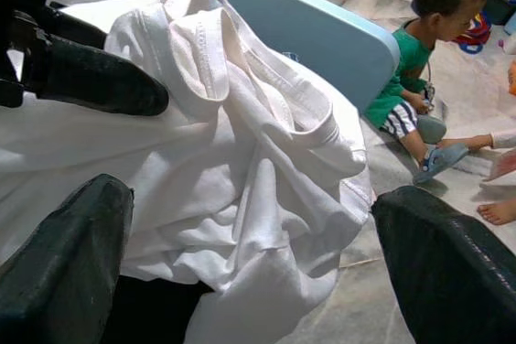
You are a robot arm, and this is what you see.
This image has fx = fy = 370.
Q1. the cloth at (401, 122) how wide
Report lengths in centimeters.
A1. 8.5 centimeters

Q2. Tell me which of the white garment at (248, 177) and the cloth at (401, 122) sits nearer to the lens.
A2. the white garment

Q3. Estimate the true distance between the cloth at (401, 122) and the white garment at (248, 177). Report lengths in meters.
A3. 0.971 meters

